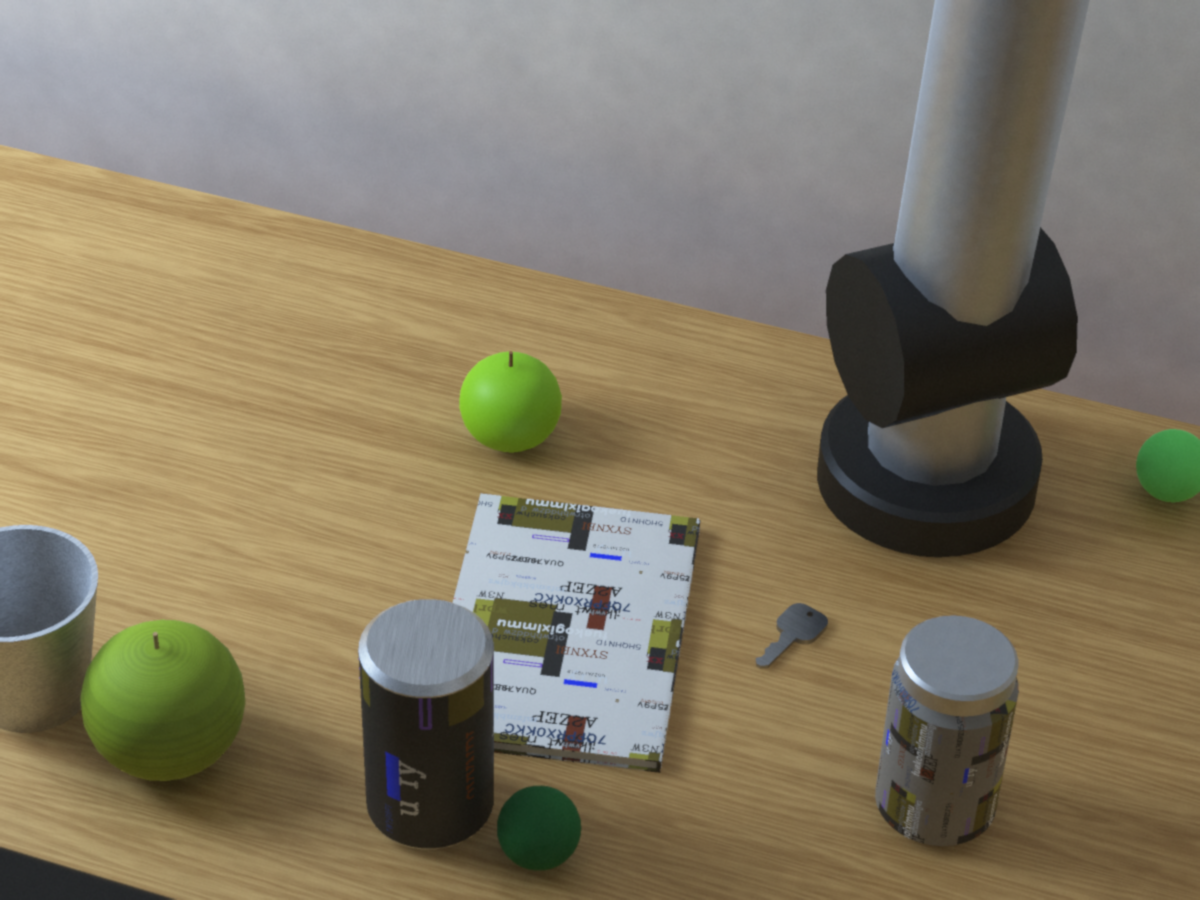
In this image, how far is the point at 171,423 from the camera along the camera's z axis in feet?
5.230

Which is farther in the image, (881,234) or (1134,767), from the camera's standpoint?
(881,234)

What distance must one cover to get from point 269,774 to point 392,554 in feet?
0.575

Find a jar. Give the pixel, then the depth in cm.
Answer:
[947,730], 130.0 cm

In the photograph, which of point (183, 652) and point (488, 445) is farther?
point (488, 445)

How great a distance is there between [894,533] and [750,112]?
1.106 ft

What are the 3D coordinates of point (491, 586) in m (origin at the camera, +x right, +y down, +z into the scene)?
(-0.061, 0.076, 1.485)

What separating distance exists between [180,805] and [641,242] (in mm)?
596

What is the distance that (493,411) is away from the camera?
1.546 m

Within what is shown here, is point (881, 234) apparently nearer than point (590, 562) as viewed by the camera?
No

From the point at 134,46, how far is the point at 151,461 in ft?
1.328

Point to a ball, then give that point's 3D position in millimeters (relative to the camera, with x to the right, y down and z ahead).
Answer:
[539,827], at (-30, 187, 1319)

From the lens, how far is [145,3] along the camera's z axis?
1819 millimetres

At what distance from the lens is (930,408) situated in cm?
145.7

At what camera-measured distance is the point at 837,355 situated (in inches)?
59.47

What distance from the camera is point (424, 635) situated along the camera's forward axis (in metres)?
1.299

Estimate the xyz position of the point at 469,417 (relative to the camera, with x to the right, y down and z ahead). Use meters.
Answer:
(-0.077, -0.019, 1.557)

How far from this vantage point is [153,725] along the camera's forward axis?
1335 mm

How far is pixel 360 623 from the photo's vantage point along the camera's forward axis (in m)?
1.474
